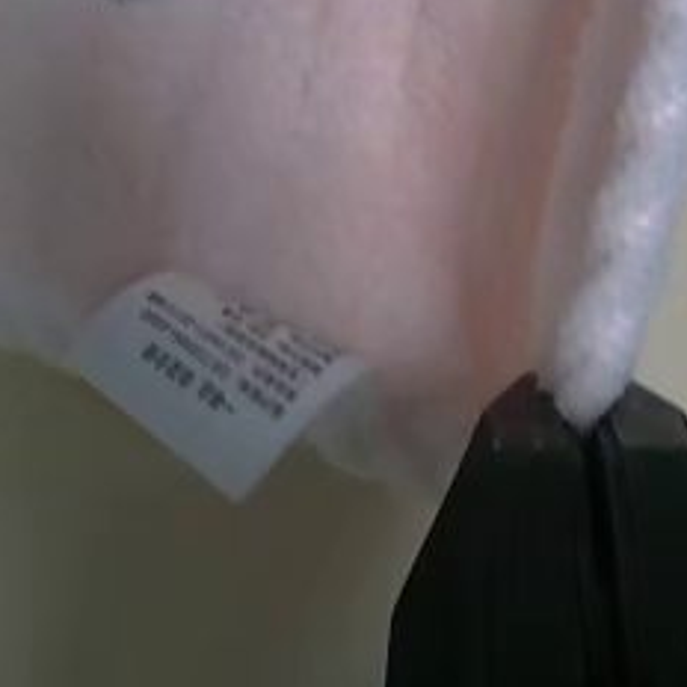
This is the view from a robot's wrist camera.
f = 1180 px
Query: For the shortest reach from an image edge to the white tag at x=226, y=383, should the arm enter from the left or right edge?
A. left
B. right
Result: A.
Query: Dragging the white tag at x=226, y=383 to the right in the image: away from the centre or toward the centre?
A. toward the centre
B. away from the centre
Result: A.
